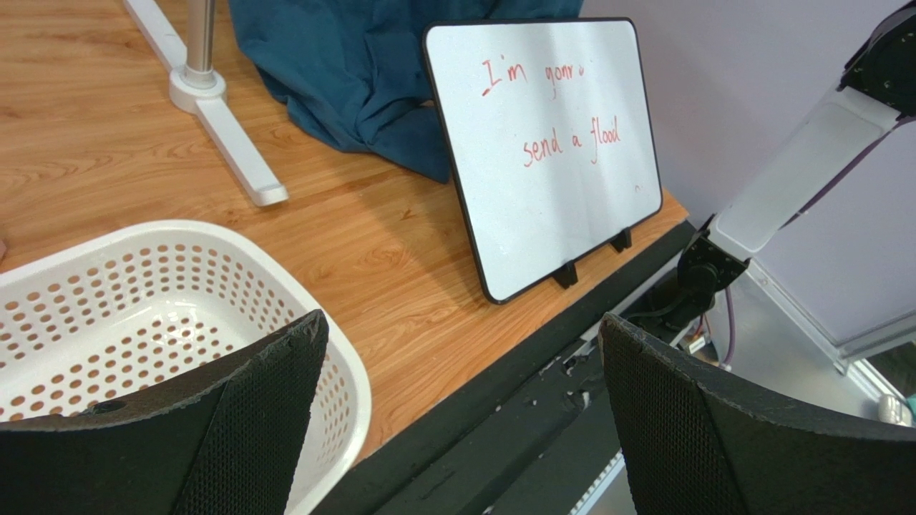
Operator: Tell me the sideways offset of the basket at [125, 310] relative to the end effector. Answer in a sentence.
Robot: Seen from the wrist camera, the basket is offset from the fingertips by 277 mm to the left.
Operator: How much farther forward along the gripper's axis is the basket than the fingertips? Answer in a sentence.
Robot: Projected onto the approach axis, the distance from the fingertips to the basket comes to 127 mm.
